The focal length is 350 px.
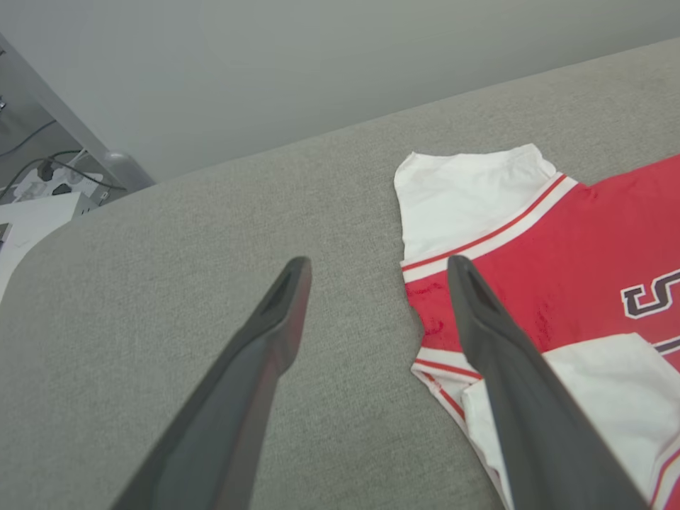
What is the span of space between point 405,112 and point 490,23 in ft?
0.894

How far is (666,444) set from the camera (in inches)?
7.09

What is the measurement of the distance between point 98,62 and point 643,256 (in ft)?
2.073

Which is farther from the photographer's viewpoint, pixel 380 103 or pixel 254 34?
pixel 380 103

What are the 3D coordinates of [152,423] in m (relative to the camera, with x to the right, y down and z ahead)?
(-0.128, 0.115, 0.246)

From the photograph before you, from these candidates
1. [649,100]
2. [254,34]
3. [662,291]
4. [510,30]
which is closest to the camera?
[662,291]

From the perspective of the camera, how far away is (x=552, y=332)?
226mm

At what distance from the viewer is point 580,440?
5.4cm

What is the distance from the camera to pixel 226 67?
48.2 centimetres

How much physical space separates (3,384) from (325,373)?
27.1 centimetres

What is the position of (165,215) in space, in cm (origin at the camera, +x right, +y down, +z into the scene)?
(-16.6, -3.8, 34.0)

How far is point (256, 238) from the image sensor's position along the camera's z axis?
0.998 ft

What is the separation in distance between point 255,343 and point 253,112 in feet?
1.799

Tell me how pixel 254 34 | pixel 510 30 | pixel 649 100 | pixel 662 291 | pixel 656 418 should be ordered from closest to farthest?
1. pixel 656 418
2. pixel 662 291
3. pixel 649 100
4. pixel 254 34
5. pixel 510 30

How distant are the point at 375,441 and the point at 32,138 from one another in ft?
4.407

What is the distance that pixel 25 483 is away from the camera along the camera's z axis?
246 mm

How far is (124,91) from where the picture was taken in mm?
486

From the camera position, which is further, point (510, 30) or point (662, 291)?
point (510, 30)

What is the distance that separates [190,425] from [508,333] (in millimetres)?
66

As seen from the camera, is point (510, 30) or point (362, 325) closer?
point (362, 325)

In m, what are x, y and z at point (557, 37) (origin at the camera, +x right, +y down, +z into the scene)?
(0.362, -0.364, 0.528)

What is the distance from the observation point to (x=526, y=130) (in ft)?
1.068

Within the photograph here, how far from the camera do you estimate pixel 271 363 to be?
2.99 inches
